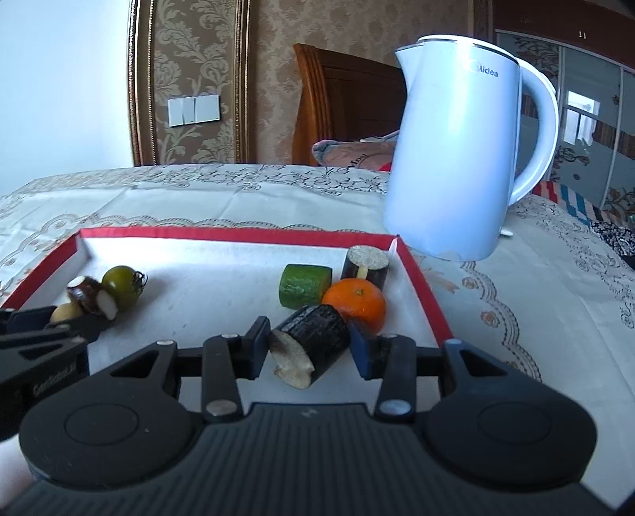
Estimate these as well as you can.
1. how far away is pixel (x=88, y=267) from the camera in this shot
Roughly is fine.
It's 24 cm away.
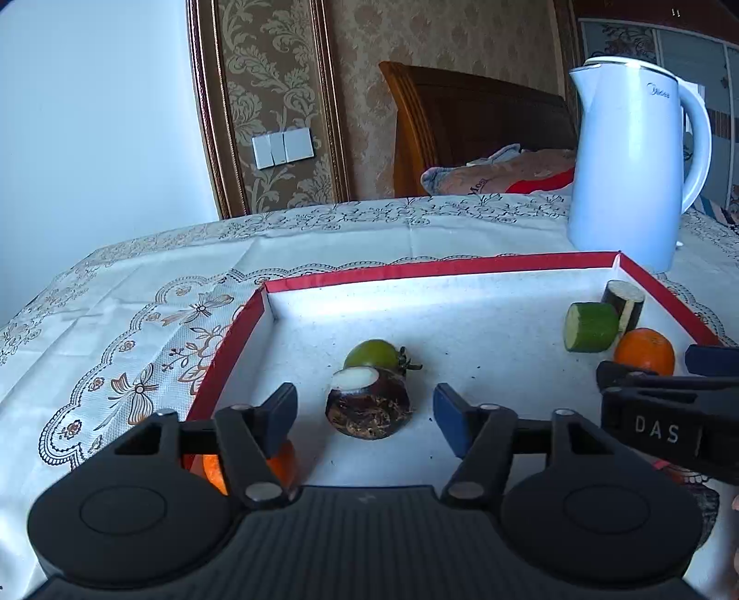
2. how far away is pixel (x=414, y=36) from the camera in this shot
Roughly is fine.
It's 105 cm away.
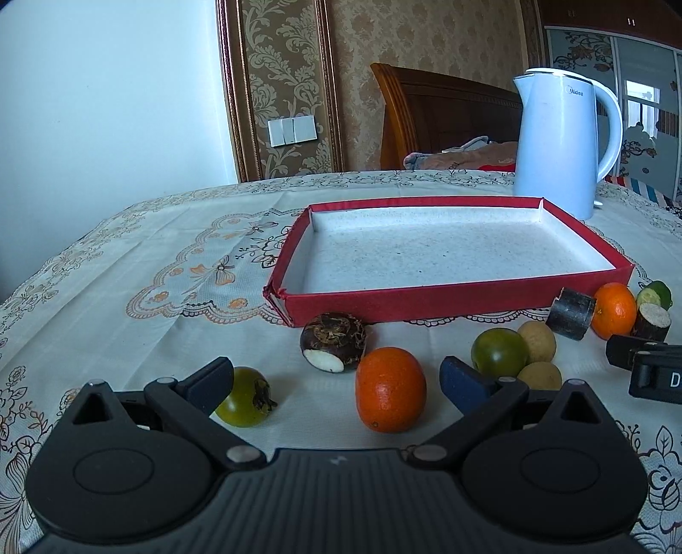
3. how far away is pixel (x=304, y=166) from the camera in this shot
Roughly is fine.
It's 108 cm away.
